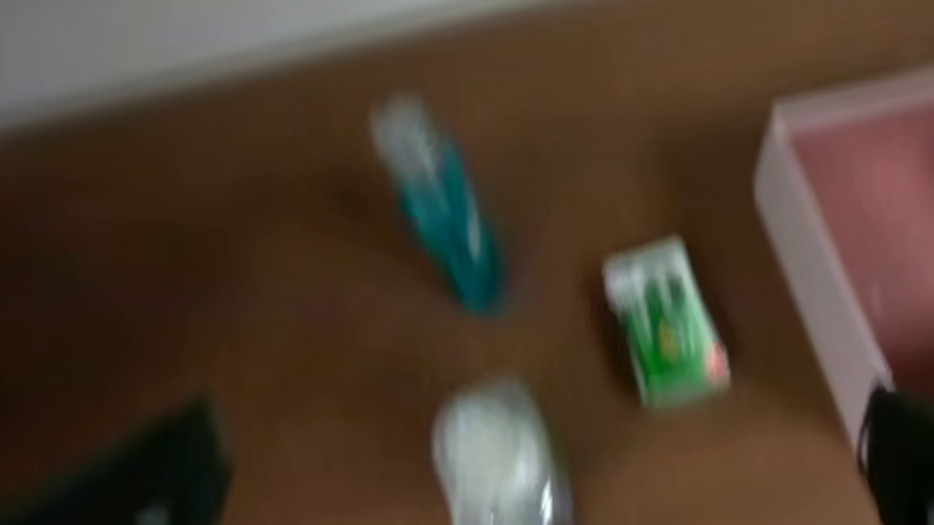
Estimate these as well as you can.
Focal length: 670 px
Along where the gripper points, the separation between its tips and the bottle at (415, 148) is 10.0 inches.
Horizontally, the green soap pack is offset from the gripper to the right.
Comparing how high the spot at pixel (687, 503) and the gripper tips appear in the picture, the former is lower.
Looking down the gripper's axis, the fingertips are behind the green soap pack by 10.2 inches.
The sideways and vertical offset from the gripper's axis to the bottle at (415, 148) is 2.8 inches left and 2.5 inches down.
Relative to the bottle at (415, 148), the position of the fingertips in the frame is lower.
